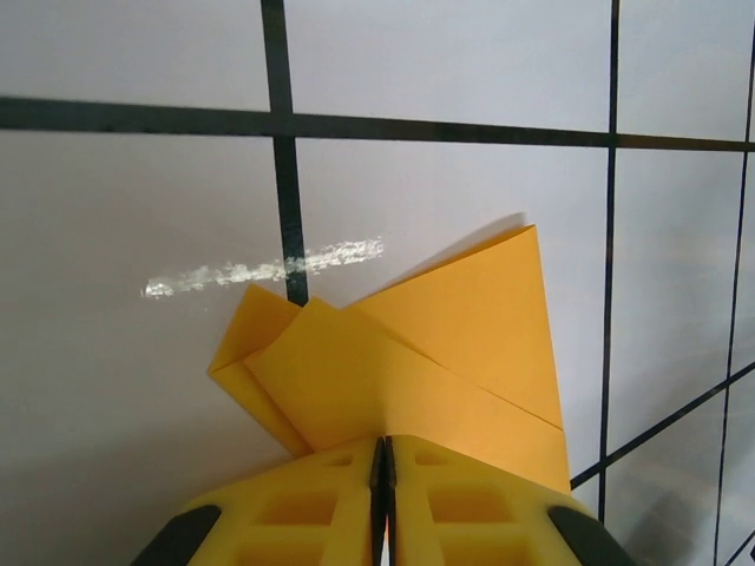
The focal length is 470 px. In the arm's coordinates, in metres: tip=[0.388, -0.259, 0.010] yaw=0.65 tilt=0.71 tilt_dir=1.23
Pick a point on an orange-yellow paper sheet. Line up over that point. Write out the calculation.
Orange-yellow paper sheet: at (345, 382)
Spot straight below the gripper: (377, 452)
Error right in the image ~ -0.008 m
Error up in the image ~ 0.016 m
Image right, in the arm's axes = (cos(yaw), sin(yaw)) = (cos(0.65), sin(0.65)) = (0.796, 0.605)
Image up, in the arm's axes = (-sin(yaw), cos(yaw)) = (-0.605, 0.796)
Move = error right * image right + error up * image up = -0.008 * (0.796, 0.605) + 0.016 * (-0.605, 0.796) = (-0.016, 0.008) m
Goal = tip + move = (0.388, -0.259) + (-0.016, 0.008) = (0.372, -0.251) m
Distance to move = sqrt((-0.016)**2 + 0.008**2) = 0.018 m
Lined up before the move (within 0.02 m)? 0.018 < 0.02, so yes
